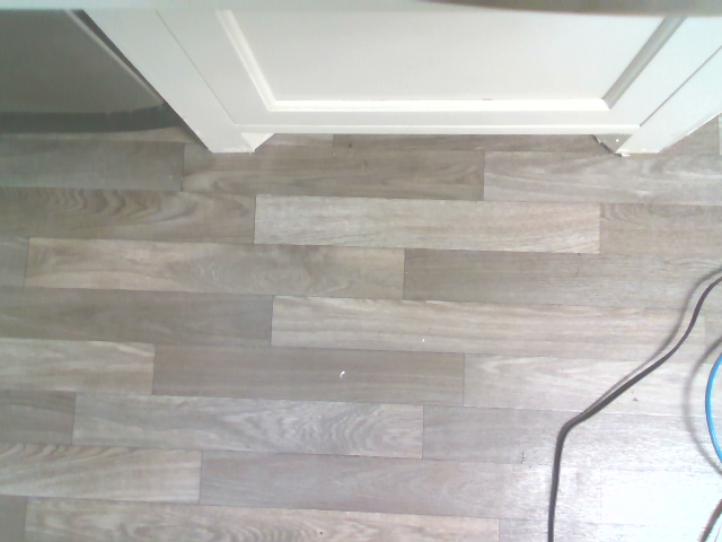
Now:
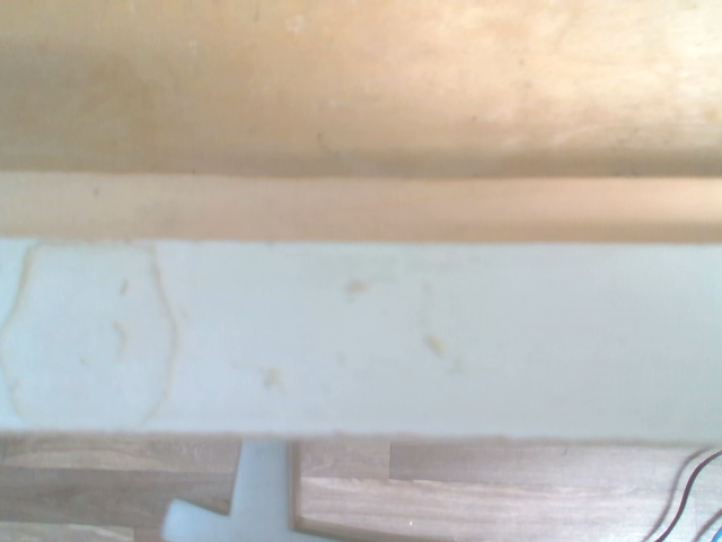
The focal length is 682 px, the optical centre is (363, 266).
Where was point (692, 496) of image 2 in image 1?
[701, 315]
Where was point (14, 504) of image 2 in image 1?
[38, 321]
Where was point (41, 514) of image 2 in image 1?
[65, 330]
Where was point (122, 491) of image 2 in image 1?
[144, 309]
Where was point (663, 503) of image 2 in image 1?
[674, 321]
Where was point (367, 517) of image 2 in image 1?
[381, 334]
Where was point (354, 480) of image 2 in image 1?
[369, 300]
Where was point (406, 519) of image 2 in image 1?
[419, 336]
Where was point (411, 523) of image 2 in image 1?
[424, 339]
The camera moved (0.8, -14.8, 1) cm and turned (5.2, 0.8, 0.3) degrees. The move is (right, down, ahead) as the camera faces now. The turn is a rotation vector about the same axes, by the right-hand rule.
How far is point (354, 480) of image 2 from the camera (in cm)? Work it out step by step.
Match in image 1: (369, 300)
Lens distortion: small
With the camera's turn undone = (369, 300) rotated by (-5.2, -0.8, -0.3) degrees = (360, 362)
Disparity in y = 362 - 480 = -118 px
Pixels from centre = 362 - 266 = 96 px
Depth = (focal length * move down - pixels from centre * move ahead) / disparity = (682 * (-14.8) - 96 * 1) / (-118) = (-10093.6 - 96) / (-118) = -10189.6 / (-118) = 86.4 cm
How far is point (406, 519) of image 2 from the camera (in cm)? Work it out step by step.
Match in image 1: (419, 336)
Lens distortion: small
With the camera's turn undone = (419, 336) rotated by (-5.2, -0.8, -0.3) degrees = (411, 399)
Disparity in y = 399 - 519 = -120 px
Pixels from centre = 399 - 266 = 133 px
Depth = (focal length * move down - pixels from centre * move ahead) / disparity = (682 * (-14.8) - 133 * 1) / (-120) = (-10093.6 - 133) / (-120) = -10226.6 / (-120) = 85.2 cm
